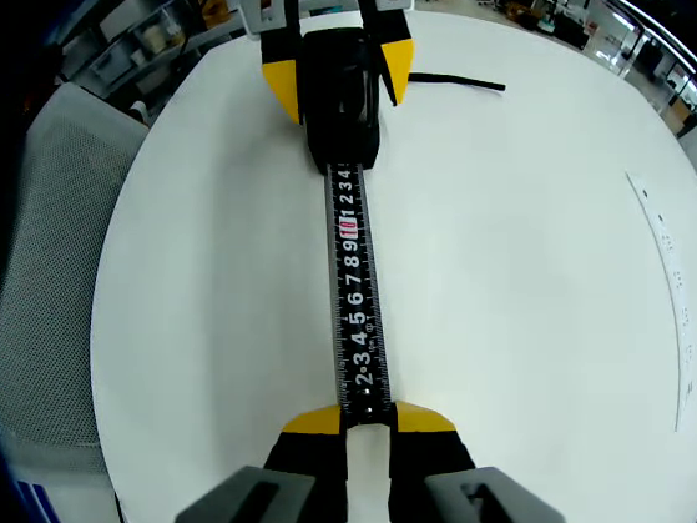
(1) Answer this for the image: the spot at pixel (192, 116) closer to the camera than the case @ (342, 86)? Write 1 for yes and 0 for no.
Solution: 0
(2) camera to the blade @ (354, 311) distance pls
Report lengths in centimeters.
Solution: That's 12.2 cm.
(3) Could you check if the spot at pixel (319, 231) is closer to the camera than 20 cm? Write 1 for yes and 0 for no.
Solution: 1
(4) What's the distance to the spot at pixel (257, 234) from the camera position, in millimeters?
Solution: 164 mm from the camera.
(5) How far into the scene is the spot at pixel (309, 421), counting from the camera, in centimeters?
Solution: Its depth is about 8.4 cm.
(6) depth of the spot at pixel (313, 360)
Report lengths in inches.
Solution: I'd say 5.2 in.
